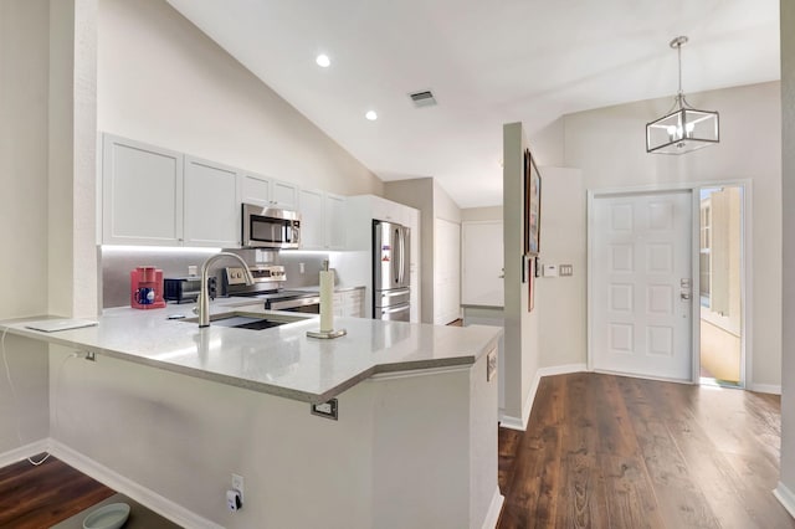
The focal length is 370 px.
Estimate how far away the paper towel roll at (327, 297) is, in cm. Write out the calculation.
Endpoints: (327, 270), (326, 333)
Real size ≈ 27.1 cm
Size in pixels = √((327 - 326)² + (333 - 270)²) = 63 px
Depth = focal length × real size / size in pixels = 370 × 27.1 / 63 = 159.2 cm
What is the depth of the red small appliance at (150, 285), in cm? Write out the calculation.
Endpoints: (147, 266), (147, 309)
Real size ≈ 33.0 cm
Size in pixels = 309 - 266 = 43 px
Depth = focal length × real size / size in pixels = 370 × 33.0 / 43 = 284.0 cm
